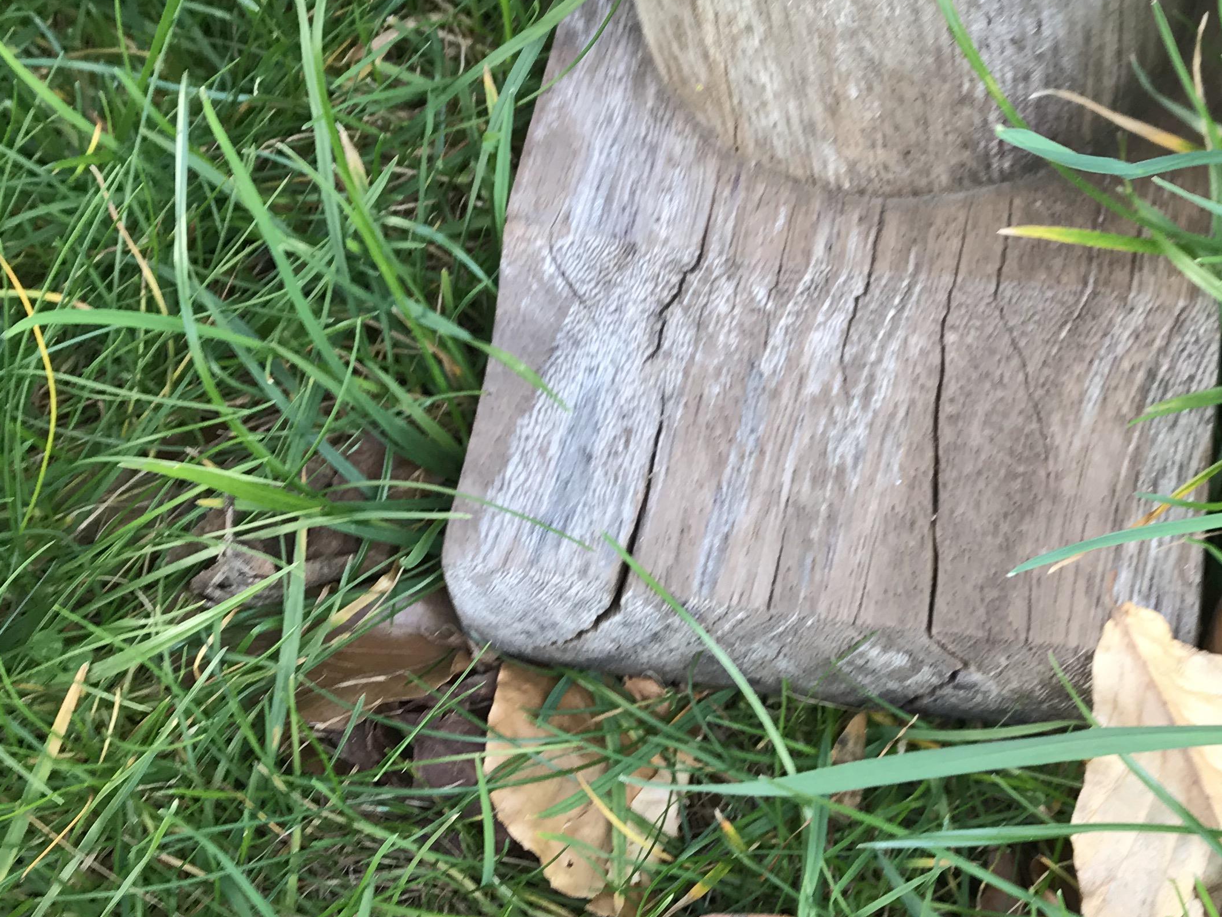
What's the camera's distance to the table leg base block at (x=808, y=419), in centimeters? 35.0 cm
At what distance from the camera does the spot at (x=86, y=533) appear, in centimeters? 38.3 cm
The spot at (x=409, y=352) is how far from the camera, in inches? 15.2 in
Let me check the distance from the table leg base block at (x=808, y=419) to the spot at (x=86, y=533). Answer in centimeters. 12.1 cm
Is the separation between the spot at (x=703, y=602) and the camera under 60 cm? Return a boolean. true
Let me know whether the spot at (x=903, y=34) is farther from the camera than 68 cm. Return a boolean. false
